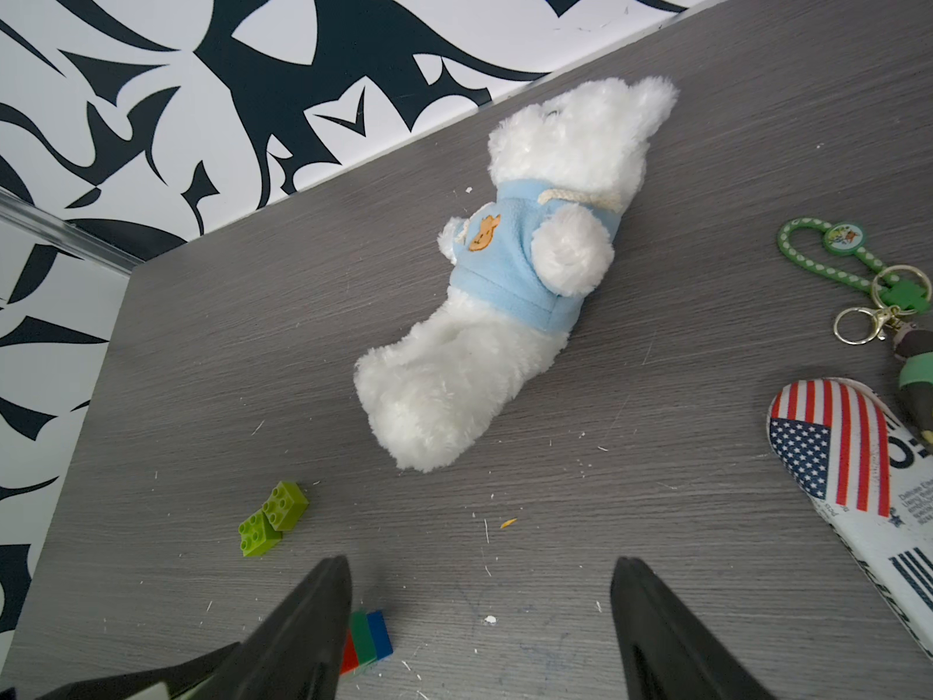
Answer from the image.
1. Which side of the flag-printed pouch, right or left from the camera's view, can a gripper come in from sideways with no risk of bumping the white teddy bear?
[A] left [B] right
B
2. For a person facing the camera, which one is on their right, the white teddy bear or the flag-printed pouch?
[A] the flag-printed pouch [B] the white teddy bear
B
